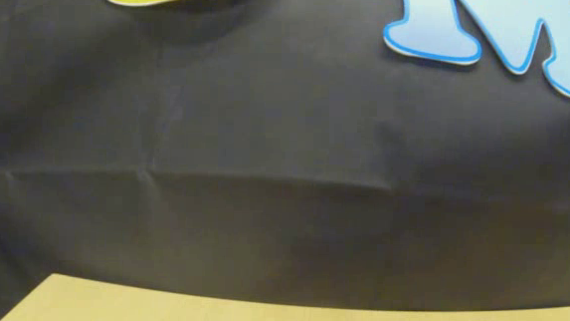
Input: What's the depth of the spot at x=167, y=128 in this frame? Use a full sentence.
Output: The spot at x=167, y=128 appears at a camera distance of 413 mm.
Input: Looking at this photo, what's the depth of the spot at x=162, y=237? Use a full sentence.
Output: The distance from the camera to the spot at x=162, y=237 is 422 mm.
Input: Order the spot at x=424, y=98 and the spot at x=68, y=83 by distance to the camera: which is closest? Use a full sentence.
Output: Between the spot at x=424, y=98 and the spot at x=68, y=83, the one more in the foreground is the spot at x=424, y=98.
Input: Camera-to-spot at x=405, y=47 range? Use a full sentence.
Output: The range from the camera to the spot at x=405, y=47 is 361 mm.
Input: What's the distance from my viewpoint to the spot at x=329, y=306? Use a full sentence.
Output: The image puts the spot at x=329, y=306 at a depth of 400 mm.
